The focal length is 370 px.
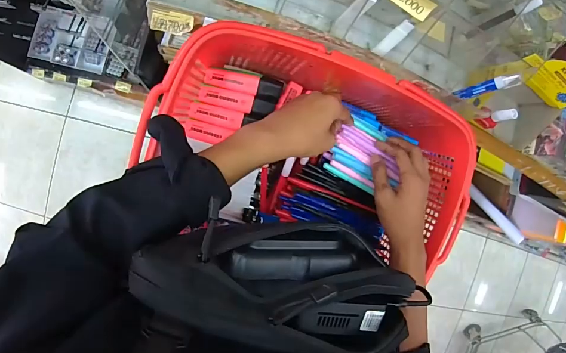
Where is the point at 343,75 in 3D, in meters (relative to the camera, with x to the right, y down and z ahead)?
(0.087, -0.149, 0.524)

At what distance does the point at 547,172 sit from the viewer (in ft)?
1.654

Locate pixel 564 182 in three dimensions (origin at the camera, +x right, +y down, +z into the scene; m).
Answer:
(0.496, -0.001, 0.513)

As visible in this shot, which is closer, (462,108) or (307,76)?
(462,108)

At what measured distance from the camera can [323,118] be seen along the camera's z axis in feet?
1.336

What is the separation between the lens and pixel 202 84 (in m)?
0.480

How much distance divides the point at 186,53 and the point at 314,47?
0.451 ft

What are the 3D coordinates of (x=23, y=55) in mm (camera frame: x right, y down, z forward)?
(-831, -413, 928)

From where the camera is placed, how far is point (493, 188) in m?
1.111

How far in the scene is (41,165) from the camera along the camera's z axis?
3.799ft

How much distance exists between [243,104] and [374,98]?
0.639ft

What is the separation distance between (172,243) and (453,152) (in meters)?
0.398

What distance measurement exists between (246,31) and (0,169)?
1.246m

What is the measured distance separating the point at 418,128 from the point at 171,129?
35.7 centimetres

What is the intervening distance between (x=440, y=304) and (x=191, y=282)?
160.3cm

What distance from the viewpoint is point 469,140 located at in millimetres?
439

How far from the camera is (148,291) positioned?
24.0cm

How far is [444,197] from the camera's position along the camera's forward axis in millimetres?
483

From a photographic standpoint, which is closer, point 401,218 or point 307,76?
point 401,218

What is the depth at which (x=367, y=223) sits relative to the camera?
53.2cm

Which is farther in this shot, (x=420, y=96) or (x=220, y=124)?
(x=220, y=124)
